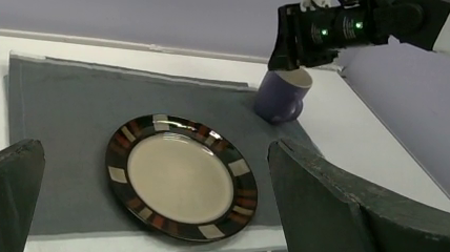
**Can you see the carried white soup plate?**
No.

**Would the gripper have to move left or right to meet the plate at pixel (182, 176)?**
right

